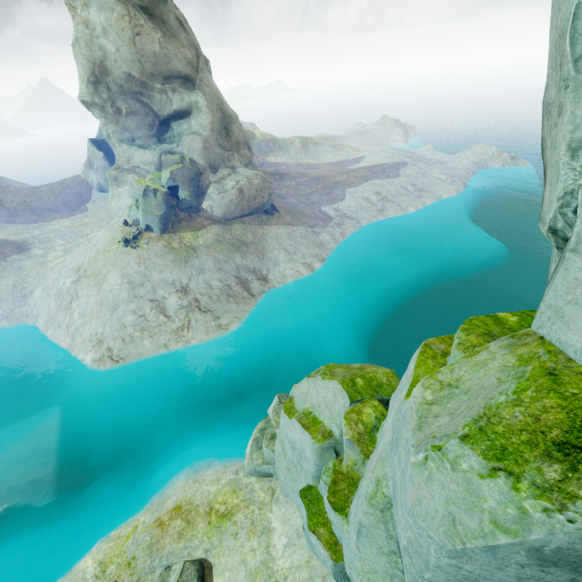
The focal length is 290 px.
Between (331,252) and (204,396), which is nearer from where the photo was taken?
(204,396)

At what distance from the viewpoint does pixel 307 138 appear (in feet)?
212

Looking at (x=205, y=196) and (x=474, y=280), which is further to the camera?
(x=474, y=280)

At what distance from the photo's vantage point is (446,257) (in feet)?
116

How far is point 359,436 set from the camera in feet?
20.4

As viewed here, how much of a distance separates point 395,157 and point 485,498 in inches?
2361

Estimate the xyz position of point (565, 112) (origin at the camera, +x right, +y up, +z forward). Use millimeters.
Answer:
(2159, 1407, 2291)

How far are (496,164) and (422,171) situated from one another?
17696 mm

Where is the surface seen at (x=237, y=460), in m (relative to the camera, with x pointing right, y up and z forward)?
(-3.02, -9.63, 16.52)

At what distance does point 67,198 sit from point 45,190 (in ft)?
12.7

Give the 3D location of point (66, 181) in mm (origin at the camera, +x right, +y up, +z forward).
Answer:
(-39238, 19181, 50938)

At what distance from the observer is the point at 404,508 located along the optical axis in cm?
311

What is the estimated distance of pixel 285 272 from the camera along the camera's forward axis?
102ft

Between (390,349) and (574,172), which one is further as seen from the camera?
(390,349)

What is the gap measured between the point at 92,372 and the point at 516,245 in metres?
62.3

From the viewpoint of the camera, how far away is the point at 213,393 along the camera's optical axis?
2380 centimetres

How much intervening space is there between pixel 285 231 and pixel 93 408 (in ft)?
79.3

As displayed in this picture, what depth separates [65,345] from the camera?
83.8 feet

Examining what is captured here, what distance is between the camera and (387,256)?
35156 millimetres

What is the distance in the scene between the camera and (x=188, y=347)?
24250 millimetres

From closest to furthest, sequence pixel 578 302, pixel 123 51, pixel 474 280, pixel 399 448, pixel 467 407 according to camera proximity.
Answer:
pixel 578 302 < pixel 467 407 < pixel 399 448 < pixel 123 51 < pixel 474 280

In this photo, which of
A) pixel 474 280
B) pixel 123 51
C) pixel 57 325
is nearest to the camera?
pixel 57 325

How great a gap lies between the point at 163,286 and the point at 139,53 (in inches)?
946
